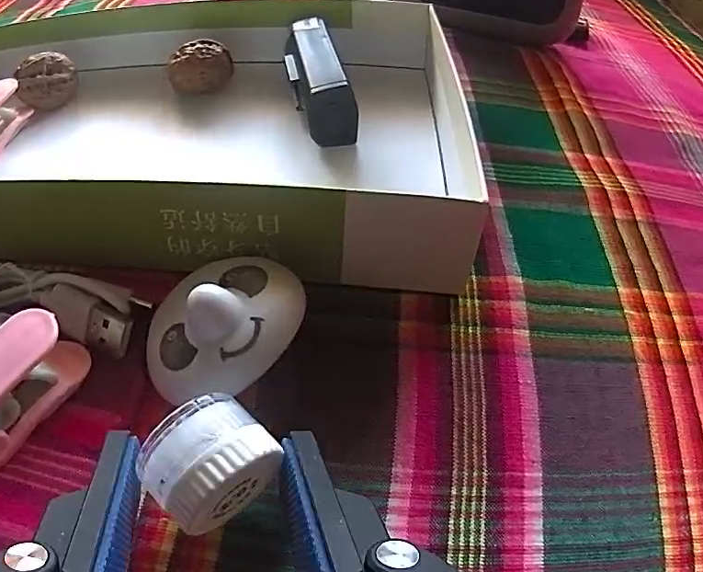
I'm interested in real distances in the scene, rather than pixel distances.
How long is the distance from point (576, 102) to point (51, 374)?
0.257 m

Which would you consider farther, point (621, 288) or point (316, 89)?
point (316, 89)

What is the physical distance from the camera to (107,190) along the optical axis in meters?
0.142

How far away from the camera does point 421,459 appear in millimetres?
134

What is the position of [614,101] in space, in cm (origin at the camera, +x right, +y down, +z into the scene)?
(14.3, -9.4, 26.5)

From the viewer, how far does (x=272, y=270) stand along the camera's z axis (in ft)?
0.466

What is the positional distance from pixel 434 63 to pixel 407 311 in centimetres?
12.3

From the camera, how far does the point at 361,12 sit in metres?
0.242

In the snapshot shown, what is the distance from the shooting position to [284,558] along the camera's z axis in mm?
115

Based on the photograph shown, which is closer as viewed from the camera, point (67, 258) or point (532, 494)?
point (532, 494)

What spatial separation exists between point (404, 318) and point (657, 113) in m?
0.210

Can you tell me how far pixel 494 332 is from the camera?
0.161 meters

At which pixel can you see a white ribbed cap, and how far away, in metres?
[210, 460], 0.100 metres

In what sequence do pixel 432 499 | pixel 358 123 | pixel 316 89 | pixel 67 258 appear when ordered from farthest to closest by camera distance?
1. pixel 358 123
2. pixel 316 89
3. pixel 67 258
4. pixel 432 499

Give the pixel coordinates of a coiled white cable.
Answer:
(62, 292)

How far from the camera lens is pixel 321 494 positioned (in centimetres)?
9.4

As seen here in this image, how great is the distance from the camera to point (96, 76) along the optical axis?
0.256 m

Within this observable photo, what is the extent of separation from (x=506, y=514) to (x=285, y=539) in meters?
0.053

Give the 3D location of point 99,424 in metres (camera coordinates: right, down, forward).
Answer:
(-0.064, 0.036, 0.132)

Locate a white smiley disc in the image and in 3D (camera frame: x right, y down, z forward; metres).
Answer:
(227, 325), at (-0.028, 0.009, 0.128)
